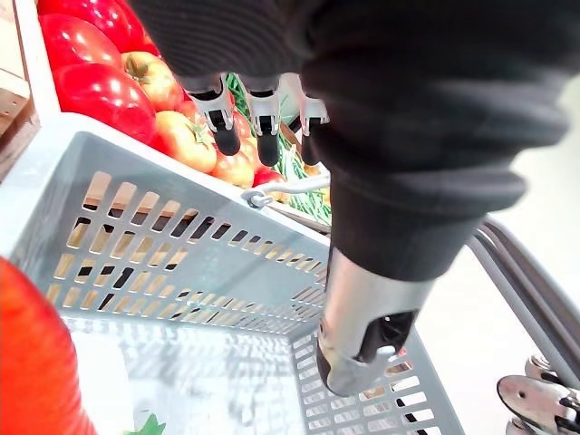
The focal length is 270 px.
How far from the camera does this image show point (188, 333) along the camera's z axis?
0.967 ft

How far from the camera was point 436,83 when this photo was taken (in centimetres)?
4.3

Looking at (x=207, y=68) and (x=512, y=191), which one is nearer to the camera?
(x=512, y=191)

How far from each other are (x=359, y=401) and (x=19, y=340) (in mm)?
314

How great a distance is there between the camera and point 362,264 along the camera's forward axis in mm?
69

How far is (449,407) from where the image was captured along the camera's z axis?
0.247 meters

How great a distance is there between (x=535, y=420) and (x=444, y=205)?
154 mm

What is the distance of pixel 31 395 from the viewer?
0.070 metres

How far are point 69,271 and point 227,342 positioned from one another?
0.581 ft

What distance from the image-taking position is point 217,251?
0.231m

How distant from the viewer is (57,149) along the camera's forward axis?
12.4cm

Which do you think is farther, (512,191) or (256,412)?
(256,412)

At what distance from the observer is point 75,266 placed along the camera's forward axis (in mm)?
204

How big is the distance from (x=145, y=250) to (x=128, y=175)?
7.1cm

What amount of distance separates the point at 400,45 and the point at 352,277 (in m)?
0.051

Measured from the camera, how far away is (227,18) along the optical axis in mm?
63

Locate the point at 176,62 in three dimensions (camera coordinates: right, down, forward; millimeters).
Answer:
(-37, -50, 85)

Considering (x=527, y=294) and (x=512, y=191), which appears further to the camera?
(x=527, y=294)

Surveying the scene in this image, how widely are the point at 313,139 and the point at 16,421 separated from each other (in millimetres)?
106

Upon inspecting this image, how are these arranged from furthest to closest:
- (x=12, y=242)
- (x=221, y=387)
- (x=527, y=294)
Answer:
(x=221, y=387) > (x=527, y=294) > (x=12, y=242)

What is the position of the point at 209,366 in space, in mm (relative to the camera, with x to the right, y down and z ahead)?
(-94, 151, 294)

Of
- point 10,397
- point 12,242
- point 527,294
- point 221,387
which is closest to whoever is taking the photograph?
point 10,397

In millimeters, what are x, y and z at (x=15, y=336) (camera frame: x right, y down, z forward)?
(-69, 27, 66)
